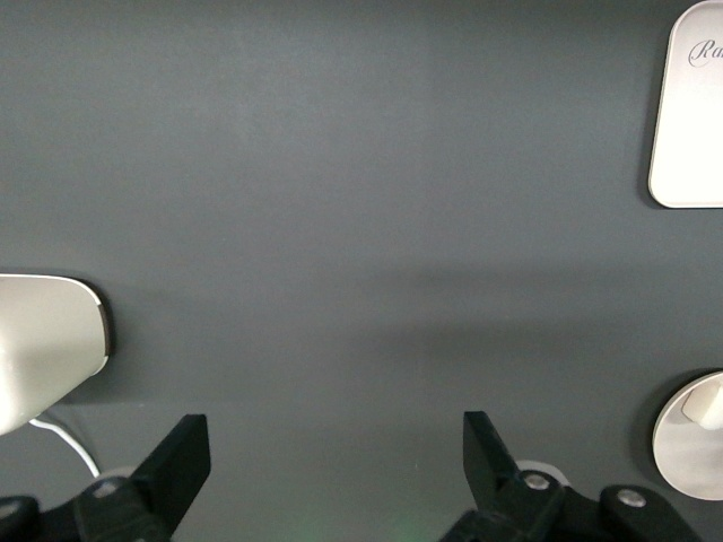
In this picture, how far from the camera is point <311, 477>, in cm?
Looks like 62.2 centimetres.
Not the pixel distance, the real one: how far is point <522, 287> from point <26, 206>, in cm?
About 61.5 centimetres, straight-line.
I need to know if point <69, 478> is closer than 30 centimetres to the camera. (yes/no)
No.
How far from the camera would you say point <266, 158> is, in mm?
Close to 511 millimetres.
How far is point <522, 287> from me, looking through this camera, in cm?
55.0 centimetres from the camera.
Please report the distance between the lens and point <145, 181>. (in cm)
Estimated at 51.7 centimetres.
